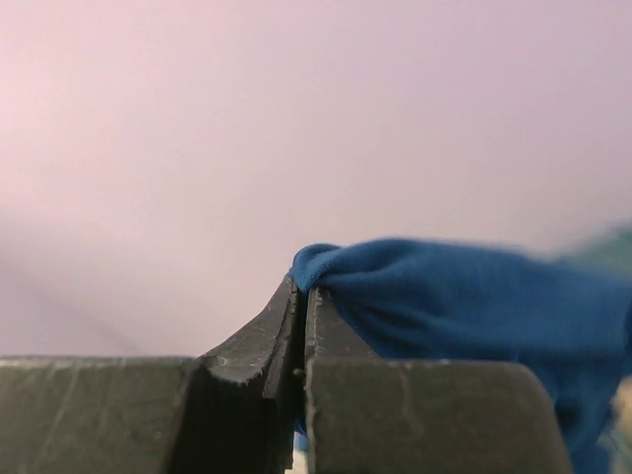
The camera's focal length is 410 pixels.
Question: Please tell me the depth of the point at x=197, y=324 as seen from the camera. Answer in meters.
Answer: 0.903 m

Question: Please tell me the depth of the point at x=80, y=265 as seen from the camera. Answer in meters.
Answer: 0.795 m

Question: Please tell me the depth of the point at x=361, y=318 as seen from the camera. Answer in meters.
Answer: 0.135 m

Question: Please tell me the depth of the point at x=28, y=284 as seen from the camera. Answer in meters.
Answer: 0.855 m

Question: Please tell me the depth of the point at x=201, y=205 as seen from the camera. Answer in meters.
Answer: 0.646 m

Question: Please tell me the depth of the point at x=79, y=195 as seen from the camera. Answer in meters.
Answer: 0.660 m

